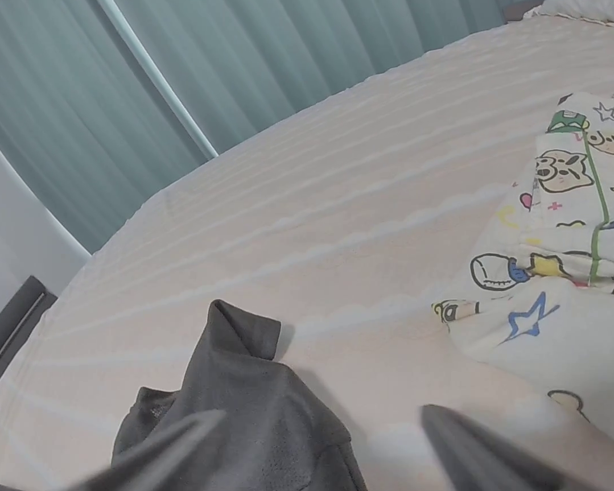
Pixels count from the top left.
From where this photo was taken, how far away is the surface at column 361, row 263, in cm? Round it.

Approximately 21 cm.

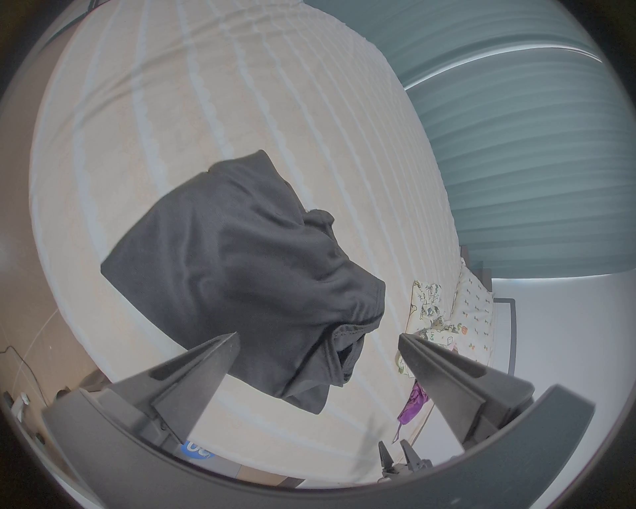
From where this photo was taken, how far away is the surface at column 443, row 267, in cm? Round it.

Approximately 68 cm.

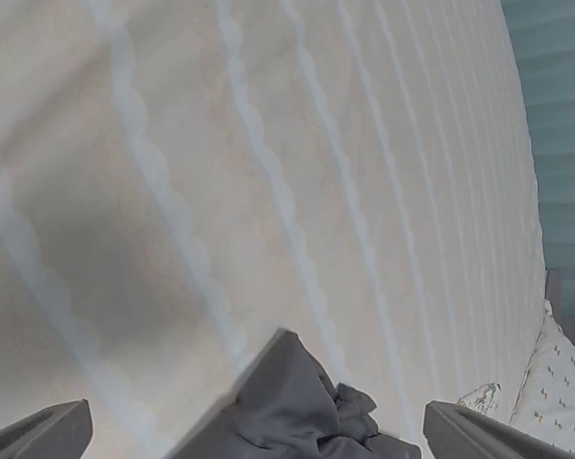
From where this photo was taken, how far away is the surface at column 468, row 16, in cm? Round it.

Approximately 60 cm.

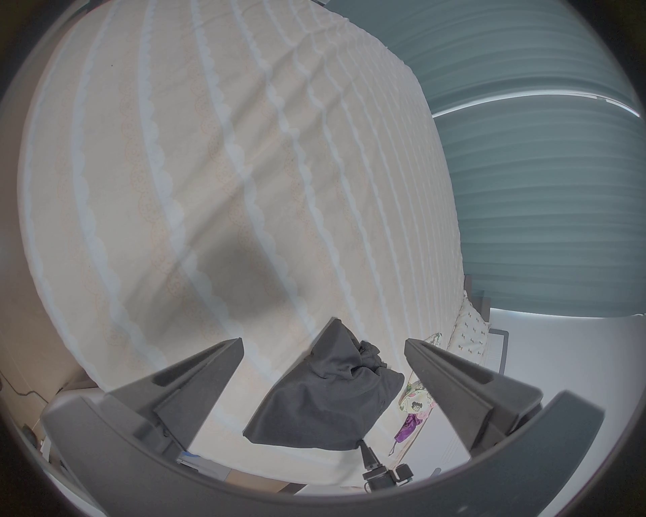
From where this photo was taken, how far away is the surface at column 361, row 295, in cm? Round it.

Approximately 29 cm.

